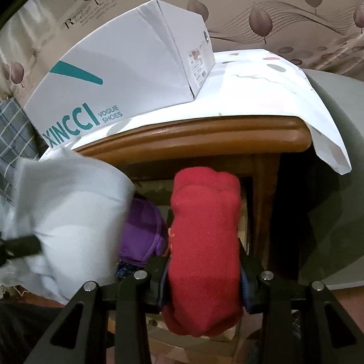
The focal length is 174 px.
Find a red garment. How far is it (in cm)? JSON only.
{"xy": [203, 226], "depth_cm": 9.5}
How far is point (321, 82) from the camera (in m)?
0.214
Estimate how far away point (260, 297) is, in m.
0.066
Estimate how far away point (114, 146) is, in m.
0.153
